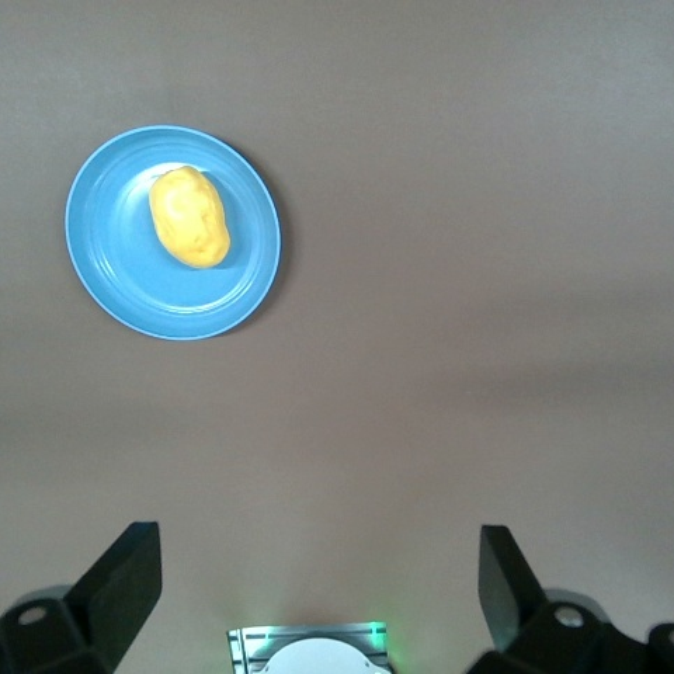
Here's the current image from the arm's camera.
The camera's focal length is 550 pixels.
<question>Where does the potato lie vertically with respect to the gripper's line of approach, according to the wrist camera?
a. 13.2cm down
b. 13.2cm up</question>
<answer>b. 13.2cm up</answer>
<question>Before grasping the potato, does the gripper need to go left?
a. No
b. Yes</question>
<answer>b. Yes</answer>
<question>Depth reading at the potato?
a. 15.2cm
b. 47.5cm
c. 84.0cm
d. 26.9cm</question>
<answer>b. 47.5cm</answer>
